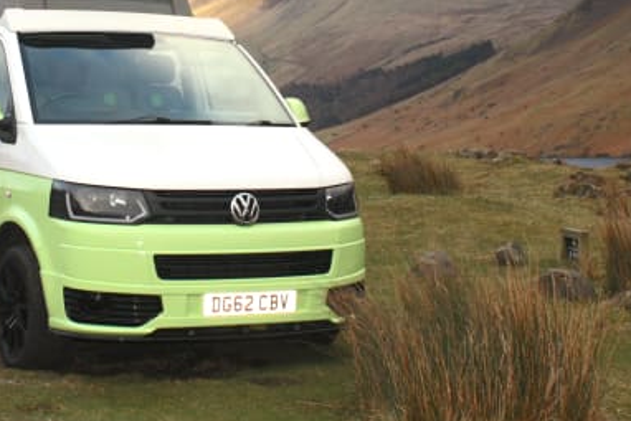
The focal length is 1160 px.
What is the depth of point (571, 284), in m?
7.55
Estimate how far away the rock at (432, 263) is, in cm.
605.5
